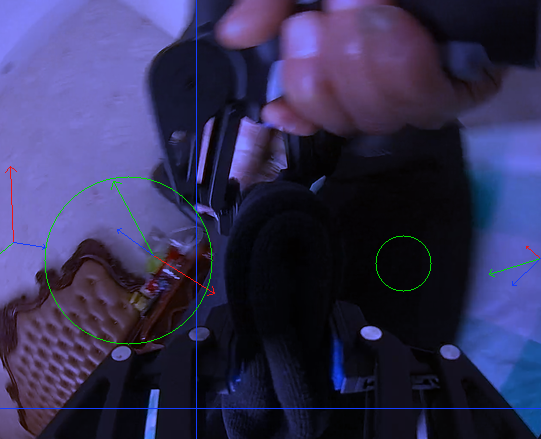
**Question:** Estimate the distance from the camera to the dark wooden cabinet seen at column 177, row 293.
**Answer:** 111 cm, roughly.

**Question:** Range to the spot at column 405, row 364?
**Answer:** The spot at column 405, row 364 sits about 6 cm away.

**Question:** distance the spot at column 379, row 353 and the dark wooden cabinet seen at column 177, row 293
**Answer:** I get 117 cm.

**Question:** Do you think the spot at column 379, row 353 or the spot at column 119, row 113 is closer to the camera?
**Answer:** The spot at column 379, row 353, by the look of it.

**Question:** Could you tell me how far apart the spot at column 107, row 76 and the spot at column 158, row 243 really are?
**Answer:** 117 cm or so.

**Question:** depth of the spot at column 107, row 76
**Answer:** About 131 cm.

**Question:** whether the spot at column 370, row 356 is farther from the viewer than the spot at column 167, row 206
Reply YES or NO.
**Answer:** NO

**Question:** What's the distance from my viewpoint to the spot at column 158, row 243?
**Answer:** The camera is 149 cm from the spot at column 158, row 243.

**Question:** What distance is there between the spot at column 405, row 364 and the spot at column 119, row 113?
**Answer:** Estimated: 179 cm.

